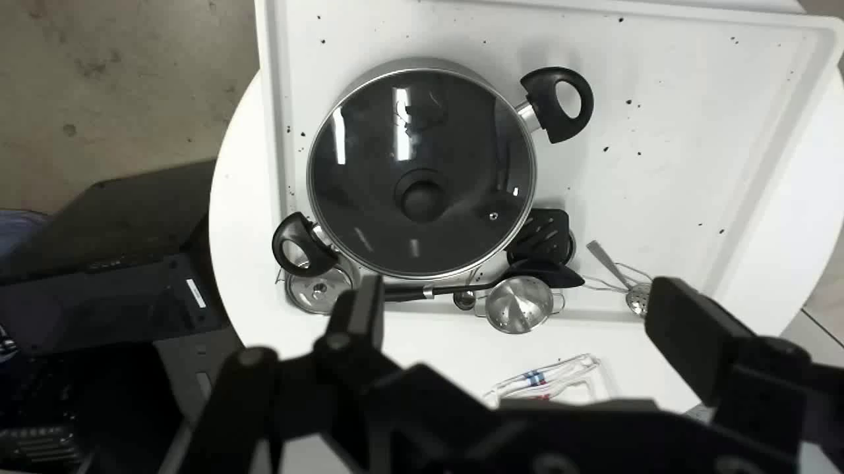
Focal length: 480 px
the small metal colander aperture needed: 0.100 m.
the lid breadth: 0.247 m.
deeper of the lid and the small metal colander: The small metal colander.
